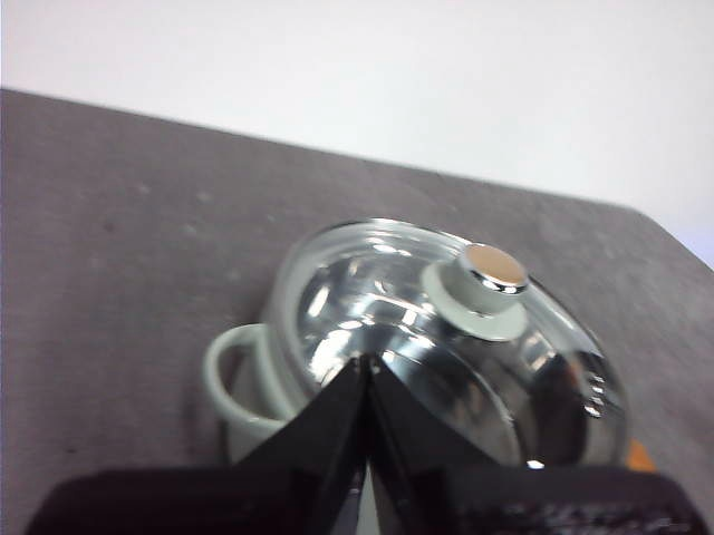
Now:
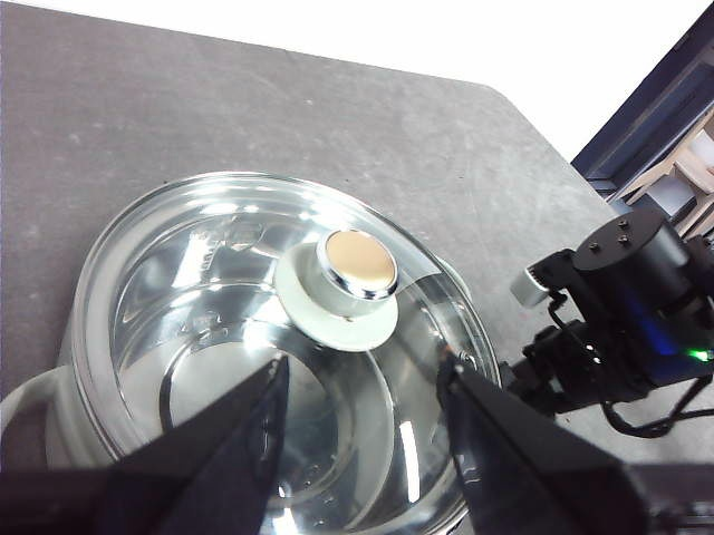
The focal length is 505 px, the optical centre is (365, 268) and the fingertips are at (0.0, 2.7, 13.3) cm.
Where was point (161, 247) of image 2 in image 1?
[337, 271]
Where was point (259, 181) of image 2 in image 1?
[412, 232]
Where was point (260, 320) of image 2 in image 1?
[398, 353]
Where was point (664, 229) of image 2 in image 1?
out of view
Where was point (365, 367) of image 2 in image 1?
[483, 394]
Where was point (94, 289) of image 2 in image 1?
[291, 277]
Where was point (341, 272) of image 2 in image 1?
[479, 271]
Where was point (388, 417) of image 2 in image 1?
[508, 432]
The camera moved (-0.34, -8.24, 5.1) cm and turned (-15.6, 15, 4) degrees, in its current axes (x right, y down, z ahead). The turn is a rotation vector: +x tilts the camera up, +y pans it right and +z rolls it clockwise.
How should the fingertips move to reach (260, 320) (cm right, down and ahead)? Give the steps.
In image 1: (398, 353)
Lens distortion: small
Without the rotation = (398, 353) rotated by (15.6, -15, -4) degrees = (265, 216)
Parallax in y = 216 - 320 = -104 px
Pixels from centre = 216 - 268 = -52 px
Depth = (focal length · move down - pixels from centre · move ahead) / parallax = (505 · (-8.24) - (-52) · 5.1) / (-104) = (-4161.2 - (-265.2)) / (-104) = -3896 / (-104) = 37.5 cm
Right of the camera = (x - centre x) · depth / focal length = (260 - 365) · 37.5 / 505 = -7.8 cm
Down from the camera = (y - centre y) · depth / focal length = (320 - 268) · 37.5 / 505 = 3.9 cm
Offset = (right, down, depth) - fingertips = (-7.8, 3.9, 37.5) - (0.0, 2.7, 13.3) = (-7.8, 1.2, 24.2) cm
Would closing now pinch that exact spot? no
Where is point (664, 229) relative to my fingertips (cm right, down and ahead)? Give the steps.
In image 1: out of view, so can't triangulate
Depth ≈ 31.4 cm
Right of the camera ≈ 18.4 cm
Down from the camera ≈ -2.4 cm
Offset = (right, down, depth) - fingertips = (18.4, -2.4, 31.4) - (0.0, 2.7, 13.3) = (18.4, -5.1, 18.1) cm
Would closing now pinch that exact spot? no
